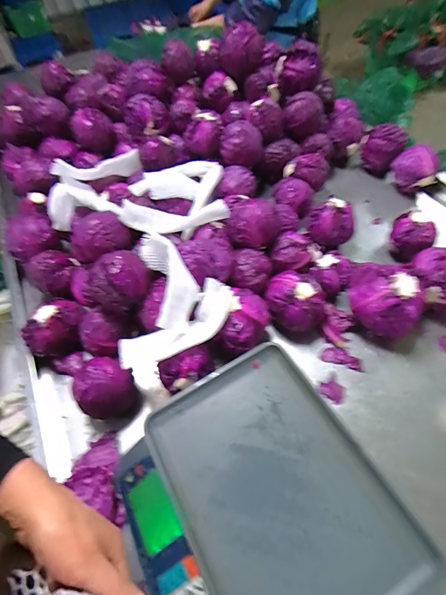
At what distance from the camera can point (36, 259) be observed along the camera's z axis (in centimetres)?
68.0

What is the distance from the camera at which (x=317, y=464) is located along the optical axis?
0.421 m

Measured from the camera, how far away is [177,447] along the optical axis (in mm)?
453

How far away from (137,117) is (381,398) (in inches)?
34.54

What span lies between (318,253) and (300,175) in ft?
0.707

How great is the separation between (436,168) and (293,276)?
49.7 cm

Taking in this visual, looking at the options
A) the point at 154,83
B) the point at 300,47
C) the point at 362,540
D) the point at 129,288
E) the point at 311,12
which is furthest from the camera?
the point at 311,12

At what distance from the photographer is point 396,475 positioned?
0.516 meters

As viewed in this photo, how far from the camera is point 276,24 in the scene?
1.171 m

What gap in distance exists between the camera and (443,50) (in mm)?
1981

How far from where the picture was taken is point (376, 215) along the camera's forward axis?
813mm

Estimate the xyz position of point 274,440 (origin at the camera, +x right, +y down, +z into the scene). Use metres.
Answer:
(0.072, 0.198, 0.450)

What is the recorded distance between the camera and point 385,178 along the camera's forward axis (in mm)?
907

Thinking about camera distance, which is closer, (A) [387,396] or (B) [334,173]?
(A) [387,396]

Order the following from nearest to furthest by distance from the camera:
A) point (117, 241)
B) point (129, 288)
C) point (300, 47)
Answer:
point (129, 288)
point (117, 241)
point (300, 47)

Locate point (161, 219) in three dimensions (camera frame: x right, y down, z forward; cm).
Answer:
(-13.2, -16.7, 69.3)

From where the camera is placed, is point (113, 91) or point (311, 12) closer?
point (113, 91)

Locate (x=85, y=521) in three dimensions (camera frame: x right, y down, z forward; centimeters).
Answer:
(-12.2, 19.8, 28.7)

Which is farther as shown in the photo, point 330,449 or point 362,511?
point 330,449

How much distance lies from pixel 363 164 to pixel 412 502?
782mm

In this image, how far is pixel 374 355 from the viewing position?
0.628 metres

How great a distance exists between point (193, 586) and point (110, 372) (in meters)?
0.312

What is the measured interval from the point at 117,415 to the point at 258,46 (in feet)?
2.986
